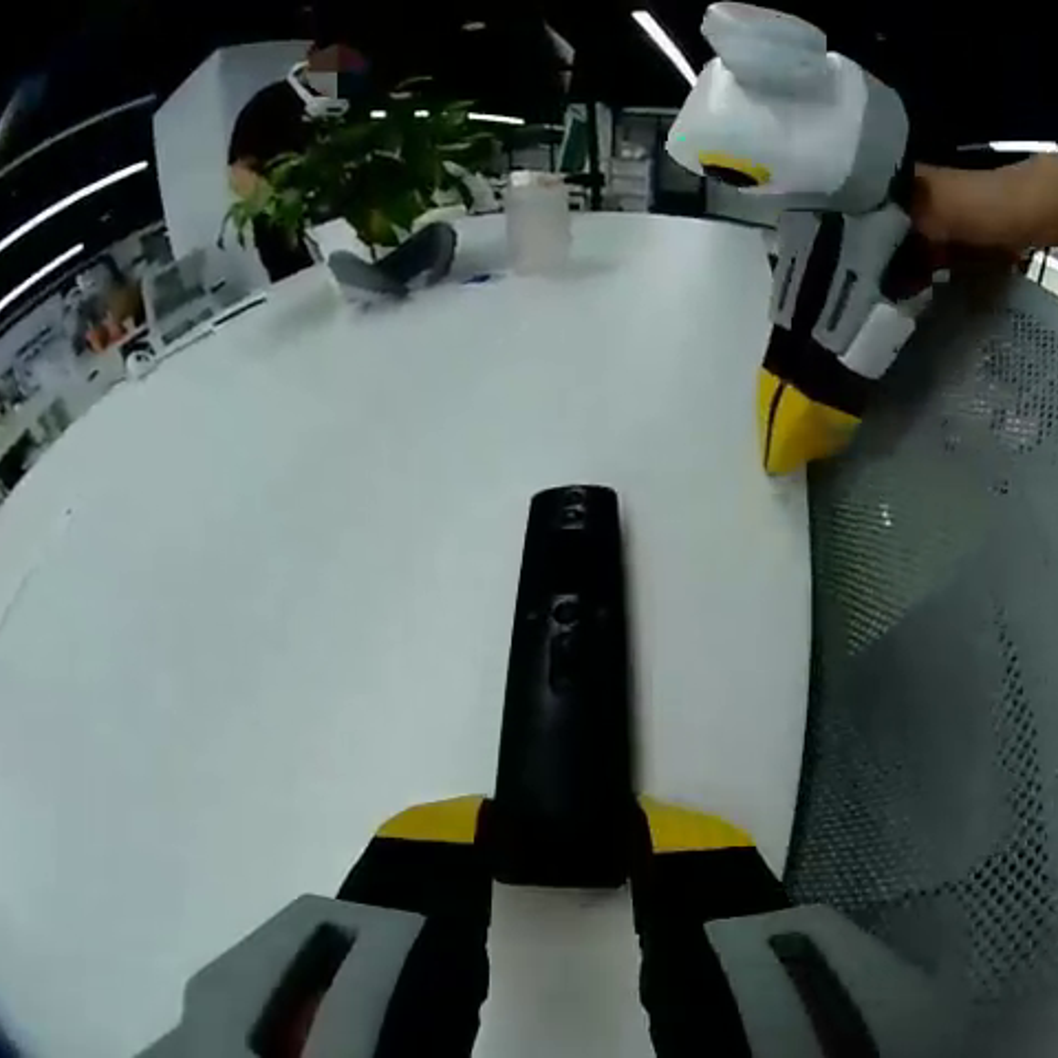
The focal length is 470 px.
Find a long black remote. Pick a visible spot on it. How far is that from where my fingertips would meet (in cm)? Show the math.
Where the fingertips would meet: pixel (559, 746), depth ≈ 12.4 cm
Long black remote: pixel (567, 805), depth ≈ 10.4 cm
Ahead = object depth − fingertip depth = 10.4 − 12.4 = -2.0 cm
Right of the fingertips ≈ 0.2 cm
Down from the fingertips ≈ 0.8 cm
Distance = √(ahead² + right² + down²) = √((-2.0)² + 0.2² + 0.8²) = 2.2 cm
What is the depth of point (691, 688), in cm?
14.8
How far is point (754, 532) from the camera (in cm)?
19.4
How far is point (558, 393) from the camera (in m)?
0.282
